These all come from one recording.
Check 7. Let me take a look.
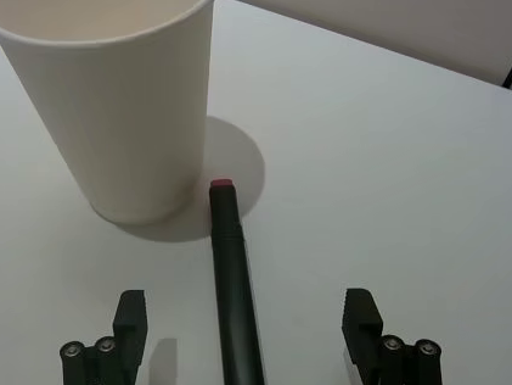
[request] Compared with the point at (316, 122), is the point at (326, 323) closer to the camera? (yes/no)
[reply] Yes
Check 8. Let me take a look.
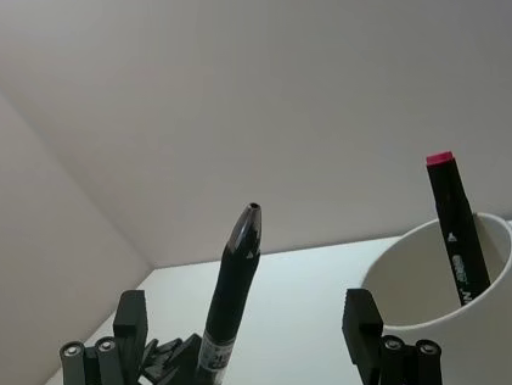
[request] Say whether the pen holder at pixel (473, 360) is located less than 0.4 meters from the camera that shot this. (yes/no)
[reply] Yes
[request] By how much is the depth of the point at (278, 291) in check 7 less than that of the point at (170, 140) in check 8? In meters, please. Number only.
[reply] 0.461
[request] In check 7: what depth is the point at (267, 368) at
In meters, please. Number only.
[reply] 0.195
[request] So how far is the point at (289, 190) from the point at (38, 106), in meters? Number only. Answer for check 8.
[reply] 0.530
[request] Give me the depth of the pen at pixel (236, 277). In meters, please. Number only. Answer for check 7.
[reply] 0.208
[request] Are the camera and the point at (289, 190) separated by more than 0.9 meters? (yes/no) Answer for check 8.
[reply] No
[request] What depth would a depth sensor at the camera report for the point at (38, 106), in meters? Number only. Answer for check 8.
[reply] 0.849
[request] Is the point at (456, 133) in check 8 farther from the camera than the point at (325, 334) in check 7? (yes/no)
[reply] Yes
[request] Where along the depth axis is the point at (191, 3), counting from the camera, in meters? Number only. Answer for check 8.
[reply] 0.492
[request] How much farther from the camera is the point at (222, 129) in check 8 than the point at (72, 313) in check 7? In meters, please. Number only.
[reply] 0.393
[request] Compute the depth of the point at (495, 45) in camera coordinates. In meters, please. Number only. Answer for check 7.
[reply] 0.310
